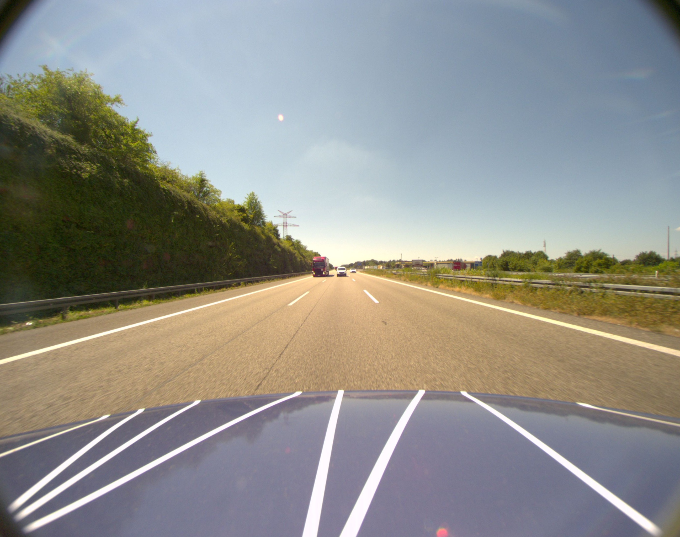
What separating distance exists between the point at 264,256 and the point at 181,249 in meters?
20.8

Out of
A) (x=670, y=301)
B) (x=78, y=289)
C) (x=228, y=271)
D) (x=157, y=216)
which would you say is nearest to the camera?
(x=670, y=301)

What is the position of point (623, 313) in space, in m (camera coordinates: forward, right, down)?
(5.86, 6.94, 1.04)

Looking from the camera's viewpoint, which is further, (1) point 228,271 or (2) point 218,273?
(1) point 228,271

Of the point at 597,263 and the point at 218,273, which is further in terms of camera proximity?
the point at 597,263

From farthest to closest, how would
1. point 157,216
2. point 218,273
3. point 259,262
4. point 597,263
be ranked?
point 597,263
point 259,262
point 218,273
point 157,216

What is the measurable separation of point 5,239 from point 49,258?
1.39 m

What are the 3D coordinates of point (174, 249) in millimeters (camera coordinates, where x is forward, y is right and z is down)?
(18506, -12920, -1682)

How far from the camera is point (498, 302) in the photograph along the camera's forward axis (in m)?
9.80

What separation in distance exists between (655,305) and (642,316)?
400mm

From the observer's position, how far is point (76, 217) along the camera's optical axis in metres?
12.0

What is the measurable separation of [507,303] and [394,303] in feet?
14.6

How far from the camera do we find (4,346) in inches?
227

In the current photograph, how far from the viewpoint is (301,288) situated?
20.7m

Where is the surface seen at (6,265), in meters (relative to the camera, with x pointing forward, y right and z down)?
(8.91, -12.50, -0.21)

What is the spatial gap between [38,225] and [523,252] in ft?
316

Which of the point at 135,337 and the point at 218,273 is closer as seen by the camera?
the point at 135,337

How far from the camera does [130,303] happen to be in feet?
41.6

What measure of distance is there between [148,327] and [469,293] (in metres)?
14.0

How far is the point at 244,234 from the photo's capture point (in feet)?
110

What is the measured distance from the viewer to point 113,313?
32.1 ft

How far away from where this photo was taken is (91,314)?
9826 mm

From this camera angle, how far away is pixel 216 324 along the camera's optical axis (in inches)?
300
